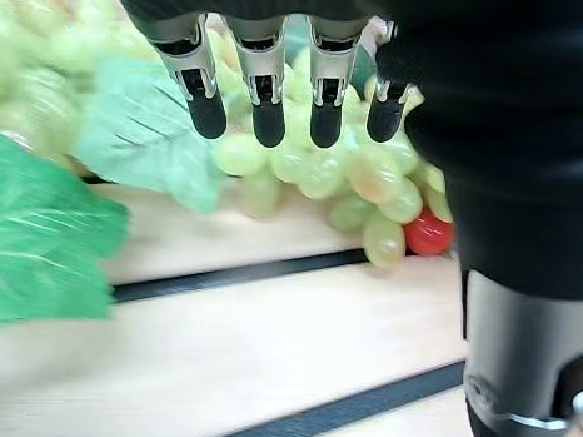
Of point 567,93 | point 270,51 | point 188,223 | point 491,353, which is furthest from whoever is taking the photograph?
point 188,223

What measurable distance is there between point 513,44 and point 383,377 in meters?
0.162

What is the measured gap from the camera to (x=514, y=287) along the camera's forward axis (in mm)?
61

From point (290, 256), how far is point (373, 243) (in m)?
0.045

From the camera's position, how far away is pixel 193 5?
0.270 feet

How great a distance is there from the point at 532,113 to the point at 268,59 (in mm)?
105

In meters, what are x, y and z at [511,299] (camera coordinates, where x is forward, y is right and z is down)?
(0.062, 0.036, 0.013)

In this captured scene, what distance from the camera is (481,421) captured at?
0.077 metres

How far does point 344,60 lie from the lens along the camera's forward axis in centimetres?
13.7

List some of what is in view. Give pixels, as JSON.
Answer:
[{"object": "small red fruit", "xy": [430, 231]}, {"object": "green grapes", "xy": [318, 165]}]

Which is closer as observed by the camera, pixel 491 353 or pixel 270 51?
pixel 491 353

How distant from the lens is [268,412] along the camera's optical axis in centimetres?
15.5

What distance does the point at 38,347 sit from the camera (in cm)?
15.3

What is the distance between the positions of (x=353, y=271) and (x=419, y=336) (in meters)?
0.049

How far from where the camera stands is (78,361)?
0.500 feet

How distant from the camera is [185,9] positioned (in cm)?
8.4

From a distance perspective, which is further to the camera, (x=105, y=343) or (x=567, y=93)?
(x=105, y=343)

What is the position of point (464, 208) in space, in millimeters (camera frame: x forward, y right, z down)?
(62, 28, -2)
